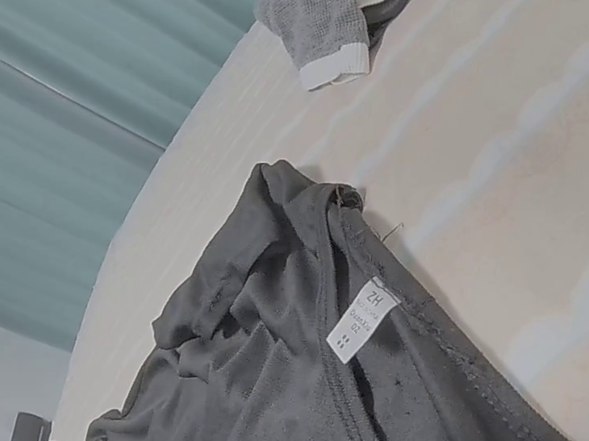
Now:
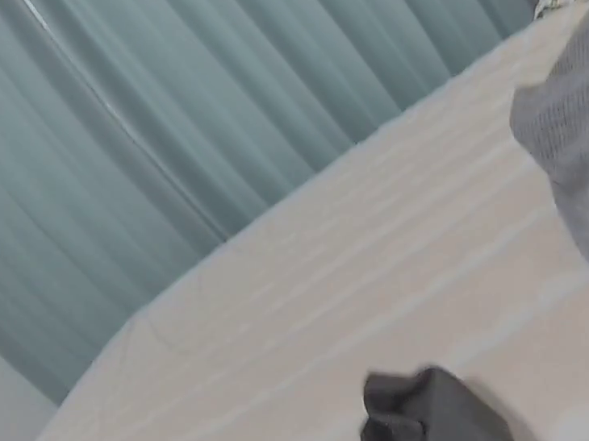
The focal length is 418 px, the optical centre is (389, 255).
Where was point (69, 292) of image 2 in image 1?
[52, 248]
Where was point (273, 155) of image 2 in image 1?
[182, 65]
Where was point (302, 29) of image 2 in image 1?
out of view
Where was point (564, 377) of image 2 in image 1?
[286, 120]
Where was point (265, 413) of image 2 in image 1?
[194, 208]
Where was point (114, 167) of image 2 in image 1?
[51, 125]
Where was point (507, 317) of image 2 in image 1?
[277, 108]
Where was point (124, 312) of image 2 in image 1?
[104, 246]
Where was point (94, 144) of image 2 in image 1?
[28, 112]
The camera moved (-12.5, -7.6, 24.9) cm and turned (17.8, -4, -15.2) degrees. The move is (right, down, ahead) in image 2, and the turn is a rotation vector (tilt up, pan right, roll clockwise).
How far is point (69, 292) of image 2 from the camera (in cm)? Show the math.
Same point in image 1: (52, 248)
Lens distortion: too large to triangulate
Estimated depth ≈ 160.4 cm
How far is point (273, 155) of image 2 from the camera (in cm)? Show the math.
Same point in image 1: (182, 65)
Lens distortion: too large to triangulate
Estimated depth ≈ 138.0 cm
